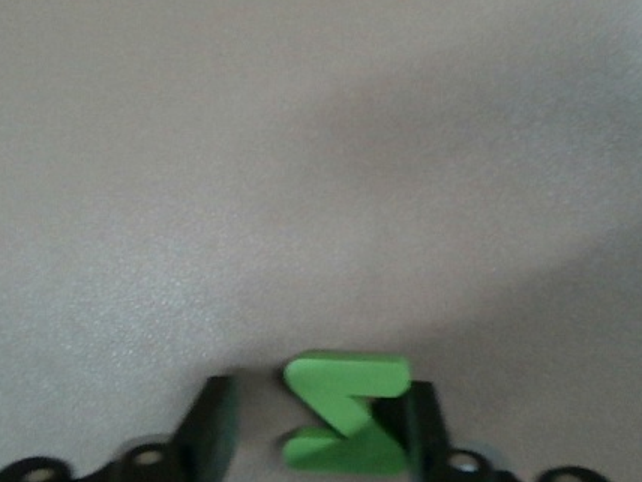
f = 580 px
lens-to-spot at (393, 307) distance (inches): 6.3
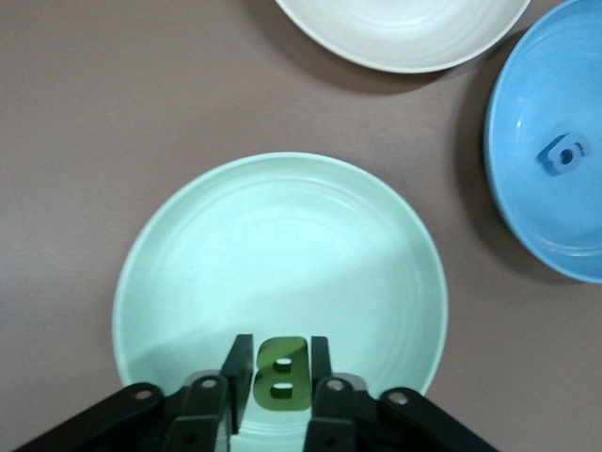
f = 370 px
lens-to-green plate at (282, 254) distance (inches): 9.3
